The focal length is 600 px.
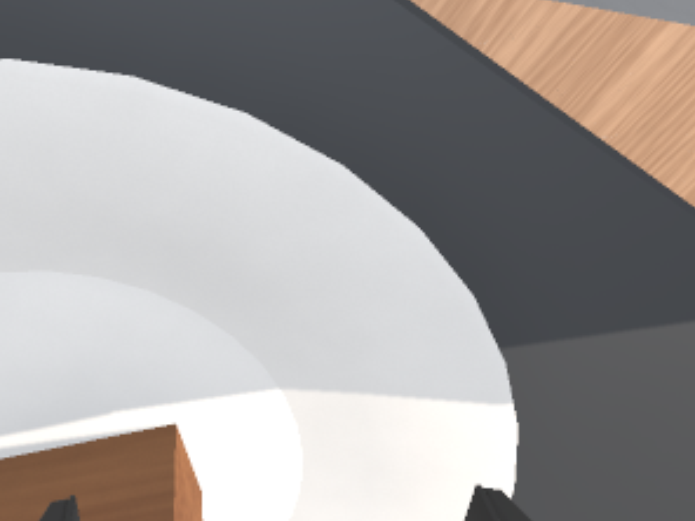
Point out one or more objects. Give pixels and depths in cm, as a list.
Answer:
- plate [8, 313]: 14.1 cm

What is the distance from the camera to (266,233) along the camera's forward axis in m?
0.136

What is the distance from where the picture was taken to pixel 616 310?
19.0 centimetres

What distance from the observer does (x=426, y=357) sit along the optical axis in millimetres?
161

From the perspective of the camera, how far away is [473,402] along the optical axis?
6.65 inches

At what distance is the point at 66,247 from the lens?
0.133m

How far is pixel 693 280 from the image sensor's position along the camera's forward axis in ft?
0.624

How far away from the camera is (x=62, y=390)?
0.513 feet

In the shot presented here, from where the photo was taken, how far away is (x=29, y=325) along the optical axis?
0.144 meters
